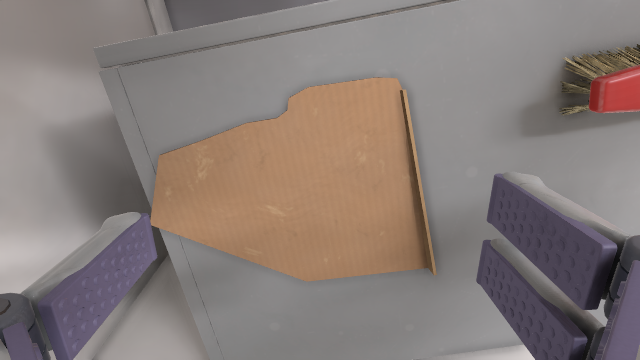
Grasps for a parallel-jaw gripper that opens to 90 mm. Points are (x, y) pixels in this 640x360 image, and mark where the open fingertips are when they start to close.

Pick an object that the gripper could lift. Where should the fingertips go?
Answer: [[405, 191], [432, 185]]

